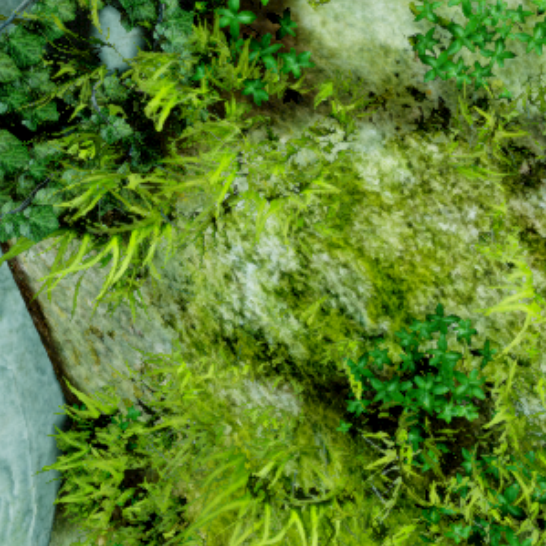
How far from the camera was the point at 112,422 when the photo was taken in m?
3.38

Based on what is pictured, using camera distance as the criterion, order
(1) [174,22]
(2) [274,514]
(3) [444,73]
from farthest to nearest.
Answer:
(2) [274,514]
(3) [444,73]
(1) [174,22]

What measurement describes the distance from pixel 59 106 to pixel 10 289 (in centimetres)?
127

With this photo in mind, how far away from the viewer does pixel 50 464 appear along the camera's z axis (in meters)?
3.53

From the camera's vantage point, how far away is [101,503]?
11.3 feet

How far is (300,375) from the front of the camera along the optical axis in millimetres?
2942

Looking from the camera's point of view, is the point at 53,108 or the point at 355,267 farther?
the point at 355,267

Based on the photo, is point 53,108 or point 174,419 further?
point 174,419

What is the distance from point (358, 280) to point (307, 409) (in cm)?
71

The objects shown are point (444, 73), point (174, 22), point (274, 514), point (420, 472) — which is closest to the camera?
point (174, 22)

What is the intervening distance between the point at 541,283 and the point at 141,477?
2.26 metres

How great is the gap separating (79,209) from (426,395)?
5.65ft

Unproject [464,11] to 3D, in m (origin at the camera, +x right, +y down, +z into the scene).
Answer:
(0.82, -1.12, 2.39)

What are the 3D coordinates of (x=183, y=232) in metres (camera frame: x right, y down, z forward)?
(-0.32, -0.15, 2.05)

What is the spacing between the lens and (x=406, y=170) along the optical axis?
2.60 m

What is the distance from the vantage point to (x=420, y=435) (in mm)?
2878

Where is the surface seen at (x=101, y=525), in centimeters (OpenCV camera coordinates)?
(-90, 126, 325)

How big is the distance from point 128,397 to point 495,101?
243 centimetres

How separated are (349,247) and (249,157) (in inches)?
25.2

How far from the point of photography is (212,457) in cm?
301

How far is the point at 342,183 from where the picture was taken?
2445mm

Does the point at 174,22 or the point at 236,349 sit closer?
the point at 174,22

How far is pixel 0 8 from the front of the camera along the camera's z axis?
1.97 m
